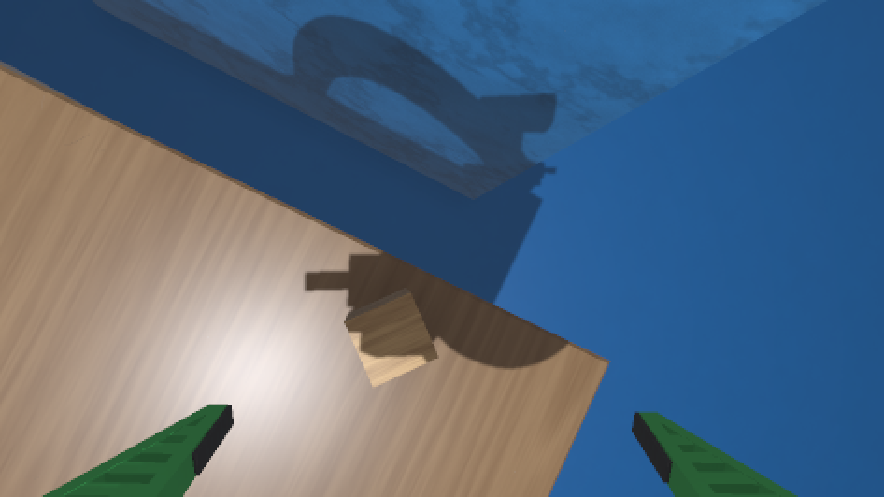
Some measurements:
the block ahead of fingertips along the approach axis	8.8cm
forward gap from the gripper tips along the approach axis to point 247,449	9.3cm
nearest to gripper (point 584,49 | point 483,469)	point 483,469
